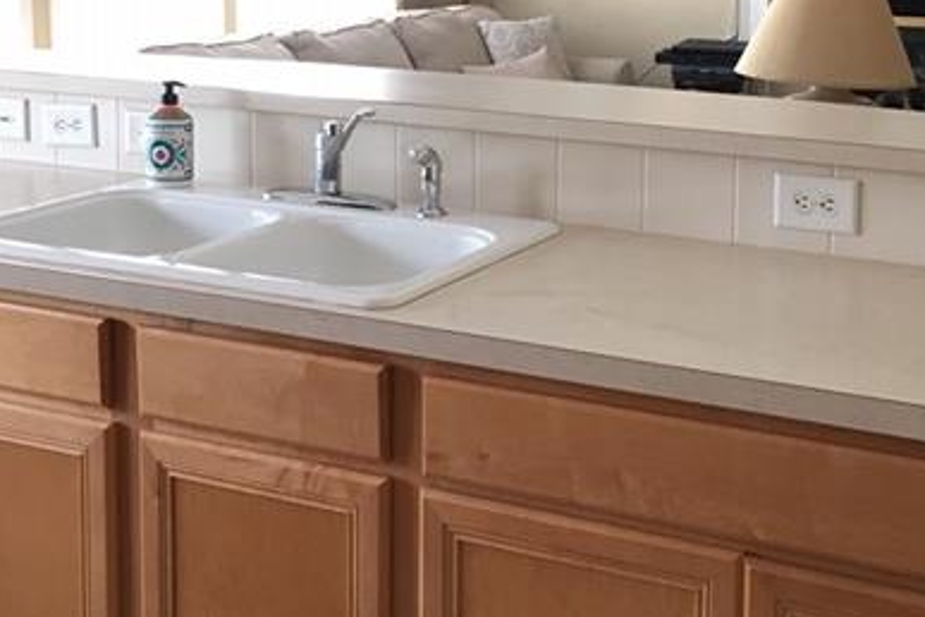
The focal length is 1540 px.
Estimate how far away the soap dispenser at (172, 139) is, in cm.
278.5
